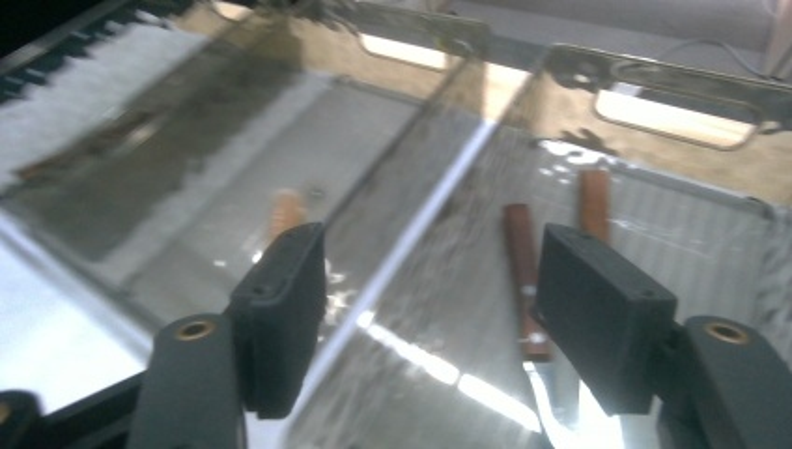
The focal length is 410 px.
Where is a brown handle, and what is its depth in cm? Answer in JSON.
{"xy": [523, 272], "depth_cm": 23.7}
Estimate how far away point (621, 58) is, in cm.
23.2
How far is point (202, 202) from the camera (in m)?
0.306
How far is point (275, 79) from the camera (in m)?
0.328
